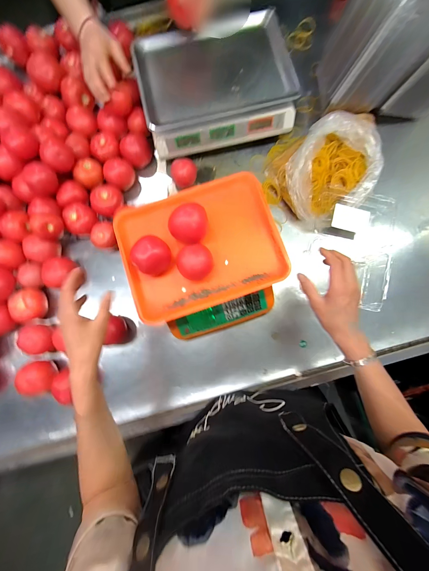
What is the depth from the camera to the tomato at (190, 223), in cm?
43.7
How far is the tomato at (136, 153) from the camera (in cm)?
58.1
